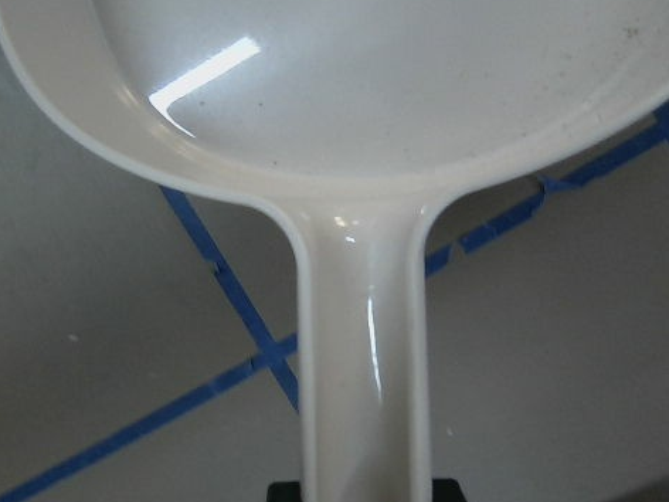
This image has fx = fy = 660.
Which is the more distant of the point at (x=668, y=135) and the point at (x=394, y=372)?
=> The point at (x=668, y=135)
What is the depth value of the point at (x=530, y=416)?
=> Roughly 33.4 centimeters
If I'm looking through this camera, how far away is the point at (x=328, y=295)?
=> Roughly 15.9 centimeters
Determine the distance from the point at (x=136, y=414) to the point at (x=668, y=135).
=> Roughly 30.1 centimeters
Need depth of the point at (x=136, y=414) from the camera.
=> Roughly 34.9 centimeters
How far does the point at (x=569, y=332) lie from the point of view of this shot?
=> Roughly 32.9 centimeters
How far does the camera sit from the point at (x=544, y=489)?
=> Roughly 33.8 centimeters
